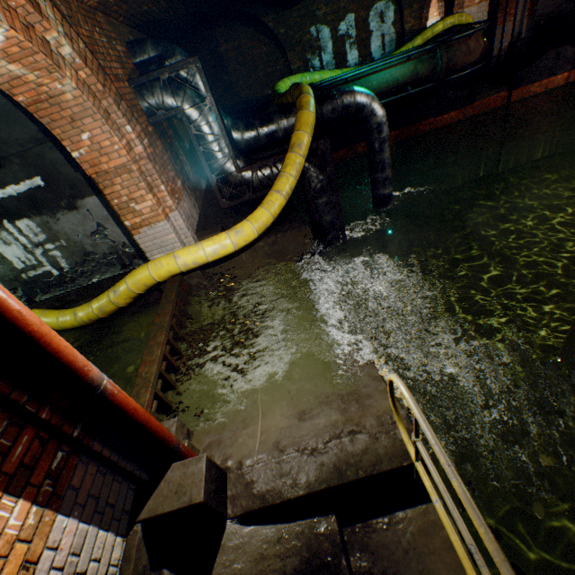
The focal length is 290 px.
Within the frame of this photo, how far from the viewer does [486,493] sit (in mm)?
6059

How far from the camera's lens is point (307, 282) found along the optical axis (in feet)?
17.3

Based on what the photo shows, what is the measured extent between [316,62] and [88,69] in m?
12.0

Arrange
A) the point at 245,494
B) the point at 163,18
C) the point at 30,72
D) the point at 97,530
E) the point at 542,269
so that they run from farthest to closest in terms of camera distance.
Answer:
1. the point at 542,269
2. the point at 163,18
3. the point at 30,72
4. the point at 245,494
5. the point at 97,530

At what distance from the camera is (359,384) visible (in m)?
3.26

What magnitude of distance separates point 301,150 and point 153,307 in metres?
4.35

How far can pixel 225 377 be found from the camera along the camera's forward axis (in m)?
4.12

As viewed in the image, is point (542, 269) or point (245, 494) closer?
point (245, 494)

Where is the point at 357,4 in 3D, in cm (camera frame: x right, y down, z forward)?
(282, -1146, 1162)

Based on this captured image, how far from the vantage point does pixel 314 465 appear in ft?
8.19

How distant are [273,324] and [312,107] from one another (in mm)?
4642

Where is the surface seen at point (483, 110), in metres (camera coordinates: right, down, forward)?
(8.75, -7.91, 12.82)

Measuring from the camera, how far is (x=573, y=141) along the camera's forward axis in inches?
566

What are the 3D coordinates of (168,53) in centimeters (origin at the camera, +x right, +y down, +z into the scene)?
(-242, -475, 584)

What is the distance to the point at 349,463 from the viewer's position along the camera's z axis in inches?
96.0

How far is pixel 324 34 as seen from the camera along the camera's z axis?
12.0 meters

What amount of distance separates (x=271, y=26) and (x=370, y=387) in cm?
1367

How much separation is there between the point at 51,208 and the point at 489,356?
10770 mm

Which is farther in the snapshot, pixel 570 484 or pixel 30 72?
pixel 570 484

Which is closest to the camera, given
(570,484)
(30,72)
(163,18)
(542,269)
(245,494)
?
(245,494)

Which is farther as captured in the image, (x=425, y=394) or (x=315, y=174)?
(x=425, y=394)

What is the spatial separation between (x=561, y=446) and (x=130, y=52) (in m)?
12.0

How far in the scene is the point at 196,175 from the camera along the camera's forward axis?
805 centimetres
